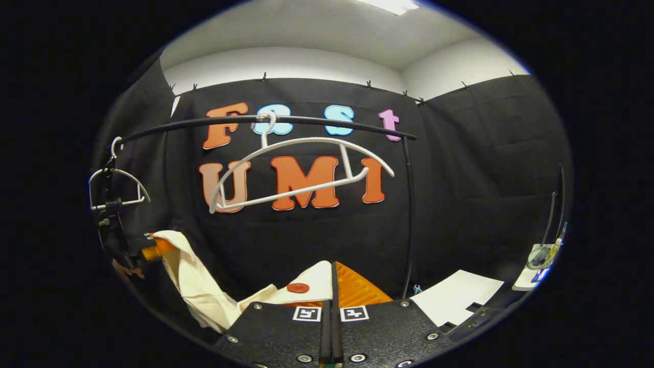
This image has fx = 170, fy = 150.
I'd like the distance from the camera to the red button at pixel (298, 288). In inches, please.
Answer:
Maybe 3.7 in.
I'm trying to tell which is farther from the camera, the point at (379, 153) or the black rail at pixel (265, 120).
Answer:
The point at (379, 153) is farther.
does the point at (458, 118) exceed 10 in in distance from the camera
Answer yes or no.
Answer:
Yes
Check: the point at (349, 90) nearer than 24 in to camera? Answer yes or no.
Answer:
No
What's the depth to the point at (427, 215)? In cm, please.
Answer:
About 116.8 cm from the camera.
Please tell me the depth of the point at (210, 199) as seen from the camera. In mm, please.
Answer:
I'd estimate 759 mm.
